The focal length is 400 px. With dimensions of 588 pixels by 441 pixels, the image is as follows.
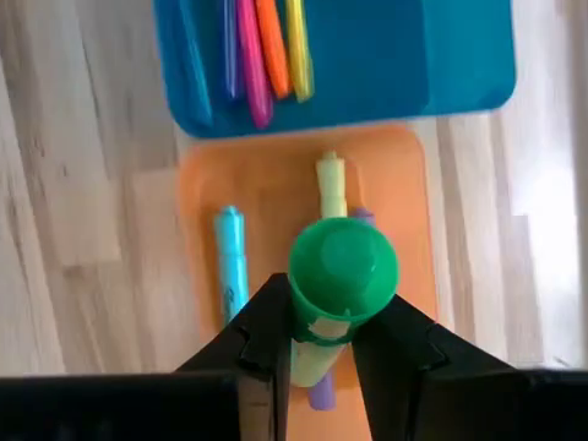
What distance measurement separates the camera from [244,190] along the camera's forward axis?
0.26 m

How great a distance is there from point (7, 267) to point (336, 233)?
236 mm

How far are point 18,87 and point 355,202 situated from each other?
215mm

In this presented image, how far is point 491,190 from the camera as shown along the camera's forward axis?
295mm

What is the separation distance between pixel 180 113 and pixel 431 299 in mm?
213

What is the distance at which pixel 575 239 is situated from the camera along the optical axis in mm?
315

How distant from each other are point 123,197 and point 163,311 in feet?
0.25

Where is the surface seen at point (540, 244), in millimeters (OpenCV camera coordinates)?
(190, 18, 308)

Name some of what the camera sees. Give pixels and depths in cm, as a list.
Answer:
- light blue marker (232, 259): 24.4 cm
- orange tray (407, 184): 27.9 cm
- blue tray (425, 61): 27.4 cm
- green marker (342, 272): 6.9 cm

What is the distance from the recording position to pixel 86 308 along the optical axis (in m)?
0.24

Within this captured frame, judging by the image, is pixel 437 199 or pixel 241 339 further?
pixel 437 199

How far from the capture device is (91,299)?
240mm

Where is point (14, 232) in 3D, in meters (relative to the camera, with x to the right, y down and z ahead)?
(-0.164, 0.007, 0.228)

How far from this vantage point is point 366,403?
0.275 ft

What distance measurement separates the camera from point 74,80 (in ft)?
0.75

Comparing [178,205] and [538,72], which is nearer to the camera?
[178,205]

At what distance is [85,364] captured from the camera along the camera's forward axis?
24.2 cm
